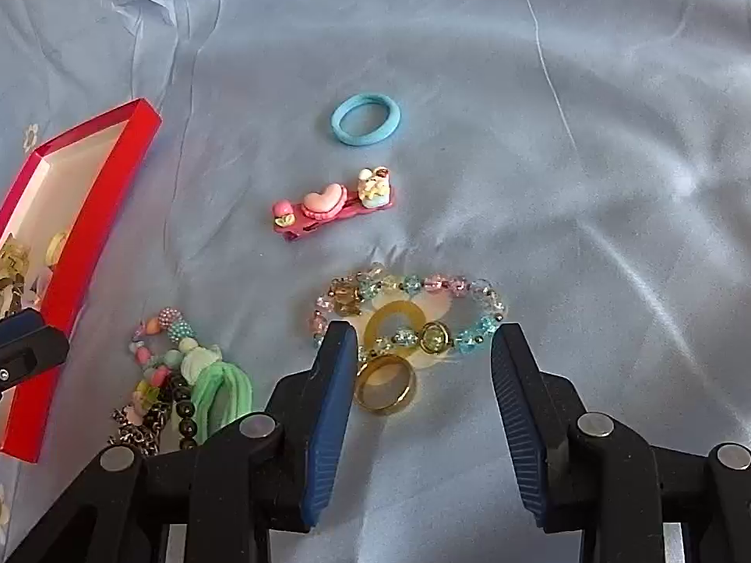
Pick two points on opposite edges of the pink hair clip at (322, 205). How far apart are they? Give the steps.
Actual span ≈ 5.7 cm
Edge pixels: (274, 222), (390, 183)
Span in pixels = √((390 - 274)² + (222 - 183)²) = 122 px
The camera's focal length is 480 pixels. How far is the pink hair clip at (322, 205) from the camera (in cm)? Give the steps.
Distance from the camera = focal length · actual span / span in pixels = 480 · 5.7 / 122 = 22.4 cm
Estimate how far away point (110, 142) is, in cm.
36.1
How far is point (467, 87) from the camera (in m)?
0.229
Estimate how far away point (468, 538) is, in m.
0.112
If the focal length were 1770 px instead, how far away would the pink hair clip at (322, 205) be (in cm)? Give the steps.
Distance from the camera = focal length · actual span / span in pixels = 1770 · 5.7 / 122 = 82.7 cm
